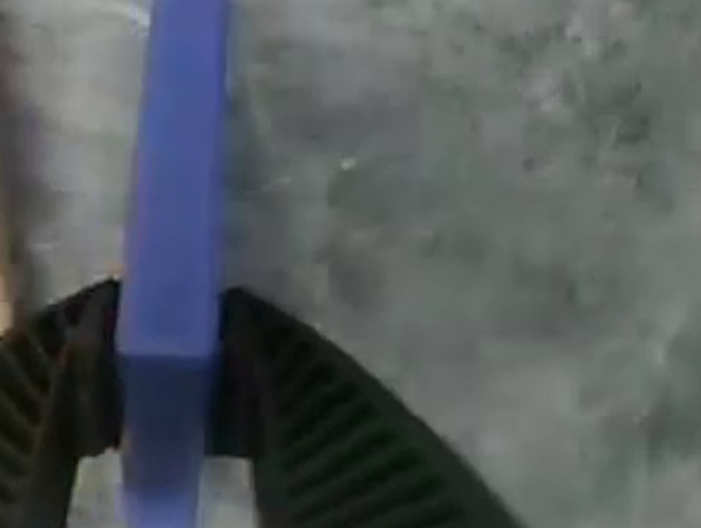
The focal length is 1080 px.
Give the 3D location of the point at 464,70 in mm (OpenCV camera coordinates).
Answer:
(14, -24, 136)

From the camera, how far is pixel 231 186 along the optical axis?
136mm

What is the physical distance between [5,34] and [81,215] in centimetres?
2.5

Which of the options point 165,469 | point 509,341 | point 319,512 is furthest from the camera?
point 509,341

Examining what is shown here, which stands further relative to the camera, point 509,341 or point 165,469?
point 509,341

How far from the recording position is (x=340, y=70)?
0.134 meters

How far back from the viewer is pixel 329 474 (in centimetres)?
10.0

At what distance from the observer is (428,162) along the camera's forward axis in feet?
0.453

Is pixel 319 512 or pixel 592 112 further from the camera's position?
pixel 592 112

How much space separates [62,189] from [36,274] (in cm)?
1.2

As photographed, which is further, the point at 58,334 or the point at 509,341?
the point at 509,341

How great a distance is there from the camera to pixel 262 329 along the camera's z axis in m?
0.120

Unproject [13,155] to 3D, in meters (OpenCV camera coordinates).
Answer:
(-0.042, -0.013, 0.132)

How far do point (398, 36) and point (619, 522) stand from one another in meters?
0.070

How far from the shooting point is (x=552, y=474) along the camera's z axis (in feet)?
0.491

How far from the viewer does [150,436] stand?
11.7 centimetres

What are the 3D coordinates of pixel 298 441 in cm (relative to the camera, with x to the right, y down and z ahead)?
(-0.5, 1.7, 10.5)

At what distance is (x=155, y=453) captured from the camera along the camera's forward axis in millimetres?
120

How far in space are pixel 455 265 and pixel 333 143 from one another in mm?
22

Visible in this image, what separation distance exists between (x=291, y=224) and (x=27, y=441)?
0.048 metres

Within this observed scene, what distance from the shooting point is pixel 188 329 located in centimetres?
10.7

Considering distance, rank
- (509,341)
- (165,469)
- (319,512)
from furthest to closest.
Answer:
(509,341)
(165,469)
(319,512)

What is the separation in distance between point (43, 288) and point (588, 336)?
0.070 m
